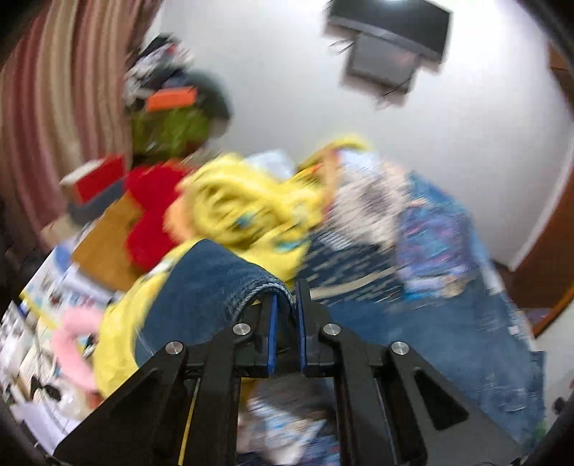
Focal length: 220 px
Query: the depth at the spot at (410, 252)? No need to be exact. Say it as you would aloud.
Result: four hundred eighty-nine millimetres
Query: The spot at (461, 346) is less than 200 millimetres from camera, true?
Result: no
Query: Could you estimate how far the spot at (414, 214) is from the camera? No need to be exact. Say it as you would aloud.
Result: five hundred seventy-five millimetres
Query: I need to know which of the spot at (254, 194) and the spot at (414, 256) is farther from the camera.
Result: the spot at (414, 256)
Query: Along the viewing direction, how far away is the spot at (243, 366)? No need to be exact. Say it as you would aloud.
Result: sixty-four millimetres
Query: the depth at the spot at (178, 86)? No need to be exact. Say it as you would aloud.
Result: nine hundred ten millimetres
